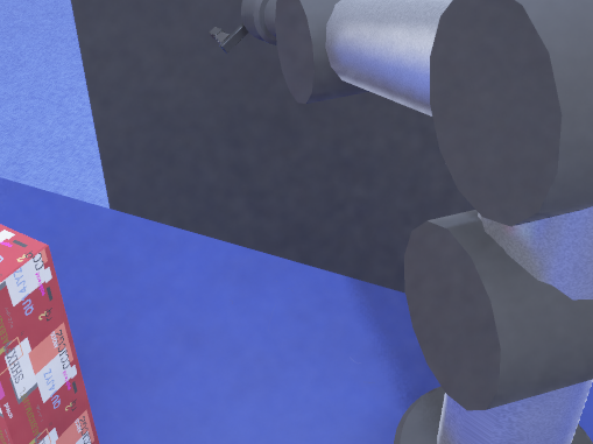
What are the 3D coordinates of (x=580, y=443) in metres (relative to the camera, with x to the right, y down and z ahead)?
(0.183, 0.143, 0.519)

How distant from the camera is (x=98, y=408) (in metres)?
0.581

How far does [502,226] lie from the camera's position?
372mm

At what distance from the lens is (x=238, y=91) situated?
3.483 feet

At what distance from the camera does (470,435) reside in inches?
18.09

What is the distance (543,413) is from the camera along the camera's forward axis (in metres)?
0.427

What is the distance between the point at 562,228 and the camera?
35.0cm

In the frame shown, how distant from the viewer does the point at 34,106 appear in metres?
2.664

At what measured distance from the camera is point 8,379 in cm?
41.8

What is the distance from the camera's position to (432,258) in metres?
0.412

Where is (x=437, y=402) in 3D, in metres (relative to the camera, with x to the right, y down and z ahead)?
(0.096, 0.124, 0.544)
